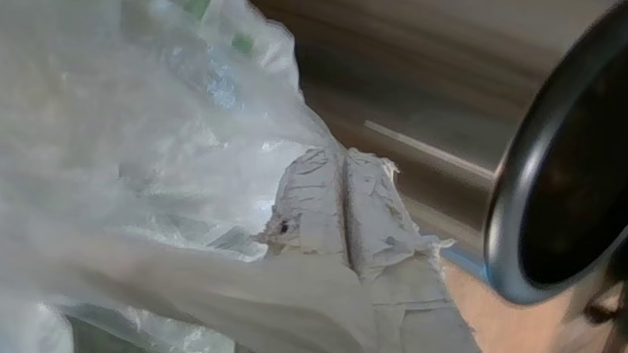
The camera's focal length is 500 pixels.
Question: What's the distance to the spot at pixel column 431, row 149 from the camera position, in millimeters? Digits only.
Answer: 309

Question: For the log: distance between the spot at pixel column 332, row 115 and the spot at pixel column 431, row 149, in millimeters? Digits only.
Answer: 91

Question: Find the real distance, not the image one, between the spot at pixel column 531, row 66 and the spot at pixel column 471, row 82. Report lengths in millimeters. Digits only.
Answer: 33

